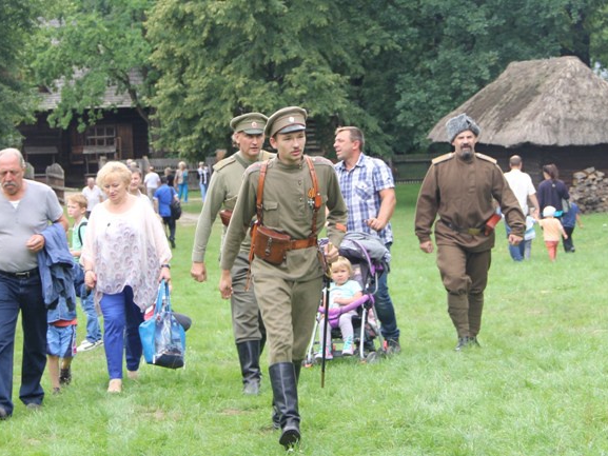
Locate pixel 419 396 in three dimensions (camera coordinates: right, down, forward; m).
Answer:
(0.80, 1.17, 8.03)

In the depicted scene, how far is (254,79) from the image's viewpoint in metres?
38.4

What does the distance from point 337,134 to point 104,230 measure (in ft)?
7.50

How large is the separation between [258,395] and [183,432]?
1.27m

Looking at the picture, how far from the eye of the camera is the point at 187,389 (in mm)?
9305

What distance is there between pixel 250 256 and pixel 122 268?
85.8 inches

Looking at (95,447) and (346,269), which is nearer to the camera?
(95,447)

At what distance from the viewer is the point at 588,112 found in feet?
108

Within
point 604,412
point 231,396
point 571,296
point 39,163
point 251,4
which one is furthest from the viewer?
point 39,163

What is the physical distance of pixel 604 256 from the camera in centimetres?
1990

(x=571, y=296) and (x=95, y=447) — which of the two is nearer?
(x=95, y=447)

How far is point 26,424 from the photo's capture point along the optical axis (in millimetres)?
8267

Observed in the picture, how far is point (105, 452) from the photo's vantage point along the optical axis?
7286mm

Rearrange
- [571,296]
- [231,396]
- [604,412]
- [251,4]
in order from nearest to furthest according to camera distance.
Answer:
[604,412] < [231,396] < [571,296] < [251,4]

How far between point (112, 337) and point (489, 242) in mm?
3446

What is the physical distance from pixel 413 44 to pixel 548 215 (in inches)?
857

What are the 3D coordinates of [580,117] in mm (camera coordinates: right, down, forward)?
(7844, -3144, 32903)

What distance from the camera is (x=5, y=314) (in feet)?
28.9

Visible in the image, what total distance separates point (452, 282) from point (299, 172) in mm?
3079

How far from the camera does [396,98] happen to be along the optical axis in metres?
41.5

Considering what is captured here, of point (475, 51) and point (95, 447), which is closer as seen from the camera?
point (95, 447)

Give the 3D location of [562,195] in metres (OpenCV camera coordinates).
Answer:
(4.75, -0.60, 21.33)

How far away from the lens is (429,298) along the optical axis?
15.6 m
